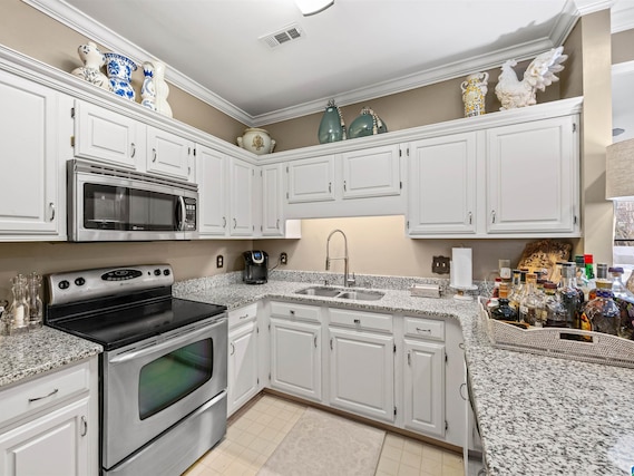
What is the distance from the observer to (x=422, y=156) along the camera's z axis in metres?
2.25

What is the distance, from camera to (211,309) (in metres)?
1.86

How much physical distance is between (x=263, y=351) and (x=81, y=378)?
53.6 inches

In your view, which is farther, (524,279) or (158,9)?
(158,9)

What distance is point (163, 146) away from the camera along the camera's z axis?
194 centimetres

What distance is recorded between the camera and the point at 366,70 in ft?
7.96

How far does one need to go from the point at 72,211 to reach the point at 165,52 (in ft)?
4.63

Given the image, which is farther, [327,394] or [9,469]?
[327,394]

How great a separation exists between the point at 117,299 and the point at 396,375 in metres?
1.92

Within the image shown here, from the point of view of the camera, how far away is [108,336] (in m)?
1.32

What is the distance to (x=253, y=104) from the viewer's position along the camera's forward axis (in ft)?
9.59

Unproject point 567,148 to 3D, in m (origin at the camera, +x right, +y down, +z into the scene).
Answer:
(1.55, -0.55, 1.89)

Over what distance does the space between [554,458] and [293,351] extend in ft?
6.16

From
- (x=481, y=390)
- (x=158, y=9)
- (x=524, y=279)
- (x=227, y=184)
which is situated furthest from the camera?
(x=227, y=184)

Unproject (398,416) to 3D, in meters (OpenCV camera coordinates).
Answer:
(0.54, 1.21, 1.99)

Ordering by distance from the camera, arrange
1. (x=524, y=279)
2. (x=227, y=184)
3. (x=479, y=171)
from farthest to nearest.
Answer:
(x=227, y=184), (x=479, y=171), (x=524, y=279)

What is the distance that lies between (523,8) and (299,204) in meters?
1.98

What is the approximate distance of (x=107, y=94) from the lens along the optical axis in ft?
5.15

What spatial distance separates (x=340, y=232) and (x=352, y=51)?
148 centimetres

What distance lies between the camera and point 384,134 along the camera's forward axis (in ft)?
7.66

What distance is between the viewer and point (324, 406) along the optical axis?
7.39ft

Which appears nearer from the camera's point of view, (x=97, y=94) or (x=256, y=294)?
(x=97, y=94)

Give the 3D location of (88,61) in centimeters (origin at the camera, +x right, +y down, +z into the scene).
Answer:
(-134, -103, 162)
